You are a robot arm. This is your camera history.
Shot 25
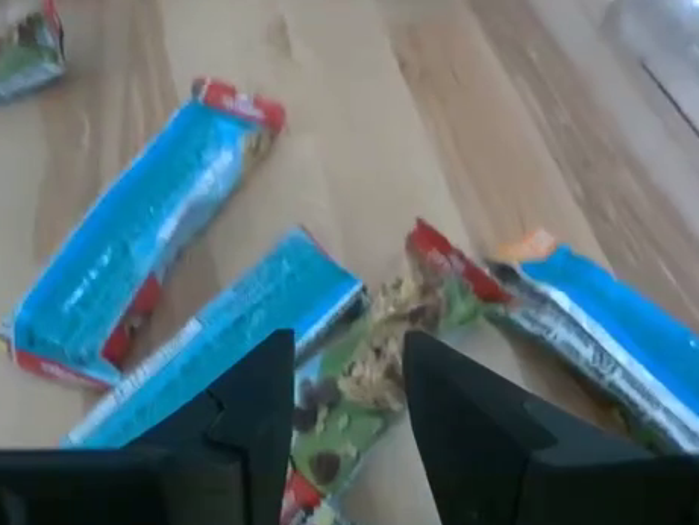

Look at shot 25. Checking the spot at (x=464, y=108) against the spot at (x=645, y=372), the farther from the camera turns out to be the spot at (x=464, y=108).
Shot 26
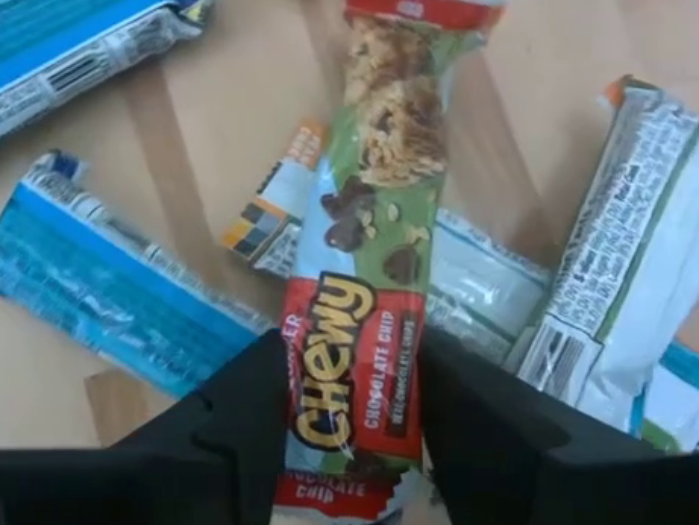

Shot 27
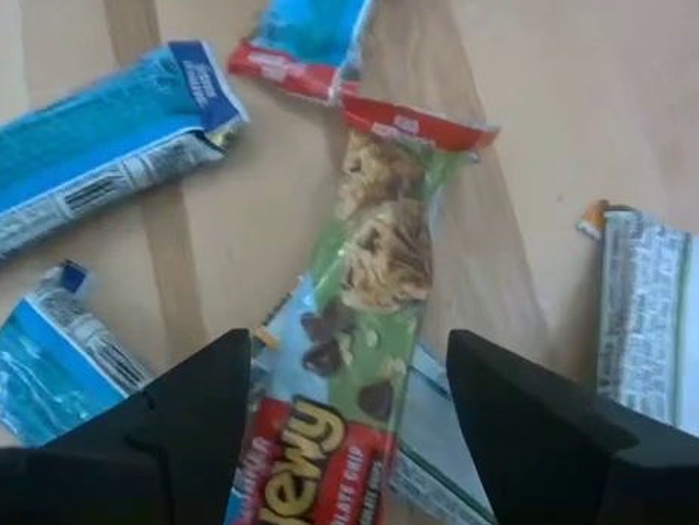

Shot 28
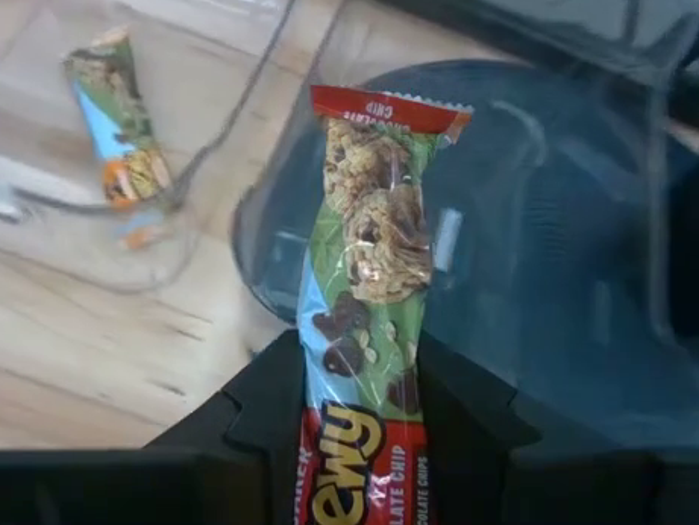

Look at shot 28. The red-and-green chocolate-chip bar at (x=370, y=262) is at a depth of 10.0cm.
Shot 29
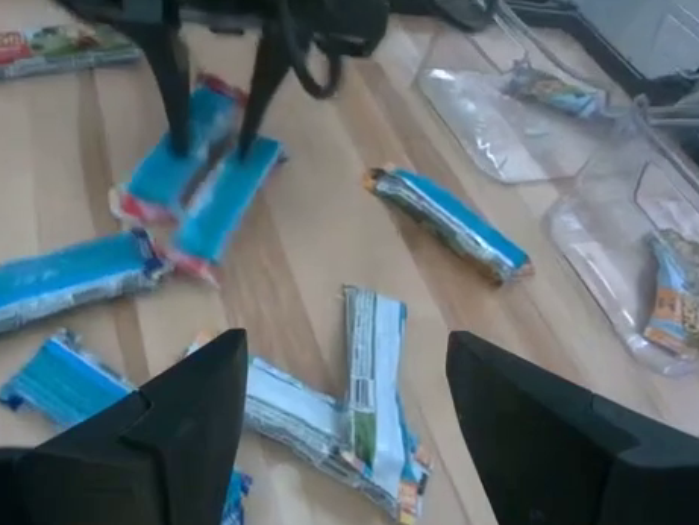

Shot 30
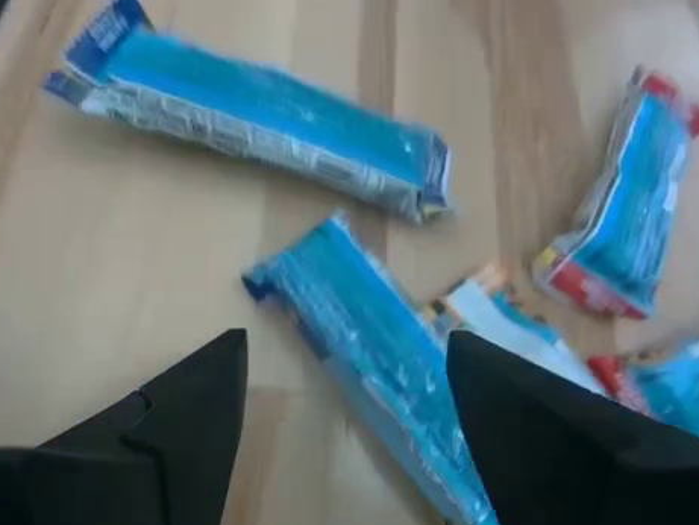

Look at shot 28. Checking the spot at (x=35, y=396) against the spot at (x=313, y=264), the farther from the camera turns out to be the spot at (x=35, y=396).
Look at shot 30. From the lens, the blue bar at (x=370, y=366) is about 12.9cm away.
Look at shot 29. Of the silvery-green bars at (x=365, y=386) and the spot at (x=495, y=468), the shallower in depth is the spot at (x=495, y=468).
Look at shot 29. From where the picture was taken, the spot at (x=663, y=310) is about 36.8cm away.
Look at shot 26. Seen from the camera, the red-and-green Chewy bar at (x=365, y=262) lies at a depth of 10.0cm.
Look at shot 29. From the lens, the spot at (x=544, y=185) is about 43.8cm away.
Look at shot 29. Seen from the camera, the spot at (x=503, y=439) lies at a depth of 8.5cm.
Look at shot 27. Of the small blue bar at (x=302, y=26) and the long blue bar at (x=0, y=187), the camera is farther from the small blue bar.
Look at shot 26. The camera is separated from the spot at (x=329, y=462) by 9.2cm.
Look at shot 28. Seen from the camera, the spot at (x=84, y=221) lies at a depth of 24.4cm.
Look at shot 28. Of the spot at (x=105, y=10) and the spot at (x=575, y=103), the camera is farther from the spot at (x=575, y=103).
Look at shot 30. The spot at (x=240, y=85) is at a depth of 14.4cm.
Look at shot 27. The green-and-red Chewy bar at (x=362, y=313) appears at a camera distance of 10.8cm.
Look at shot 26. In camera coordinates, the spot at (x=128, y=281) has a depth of 11.1cm.
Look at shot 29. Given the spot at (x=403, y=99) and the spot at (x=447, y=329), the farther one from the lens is the spot at (x=403, y=99).
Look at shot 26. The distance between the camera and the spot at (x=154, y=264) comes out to 11.2cm.
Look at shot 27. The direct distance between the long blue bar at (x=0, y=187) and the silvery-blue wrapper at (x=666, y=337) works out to 16.1cm.
